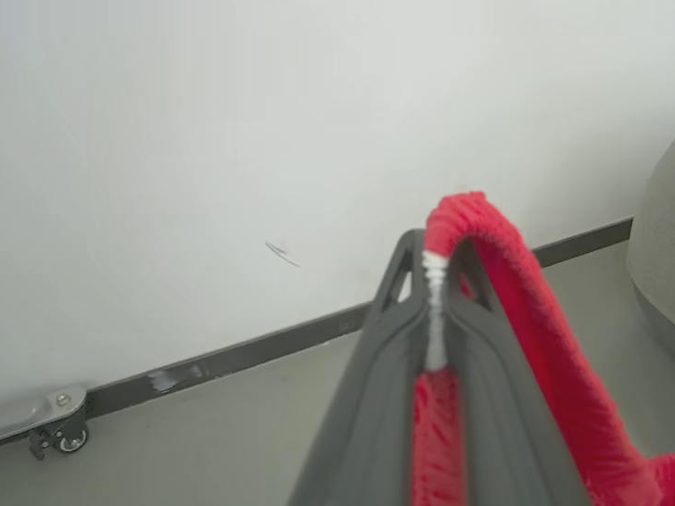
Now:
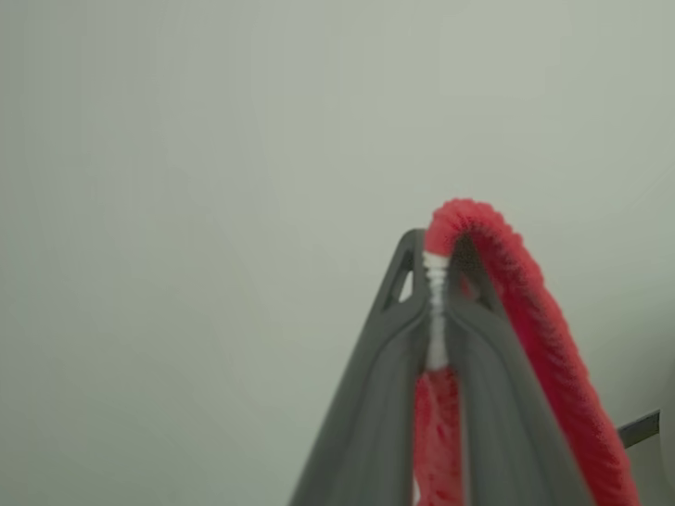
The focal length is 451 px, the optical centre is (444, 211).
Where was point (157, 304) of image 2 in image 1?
[8, 28]
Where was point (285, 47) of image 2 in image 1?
out of view
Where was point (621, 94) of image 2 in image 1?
out of view
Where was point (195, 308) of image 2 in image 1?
[63, 38]
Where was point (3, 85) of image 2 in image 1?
out of view
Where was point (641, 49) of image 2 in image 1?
out of view
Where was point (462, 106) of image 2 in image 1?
out of view
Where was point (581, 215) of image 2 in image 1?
out of view
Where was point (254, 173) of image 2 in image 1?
out of view
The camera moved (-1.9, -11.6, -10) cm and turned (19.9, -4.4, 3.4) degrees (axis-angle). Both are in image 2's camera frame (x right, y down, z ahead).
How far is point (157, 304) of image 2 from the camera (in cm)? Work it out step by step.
Match in image 1: (8, 28)
Lens distortion: too large to triangulate
Depth ≈ 55.9 cm
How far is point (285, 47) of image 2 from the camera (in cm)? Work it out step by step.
Match in image 1: out of view, so can't triangulate
Depth ≈ 55.2 cm
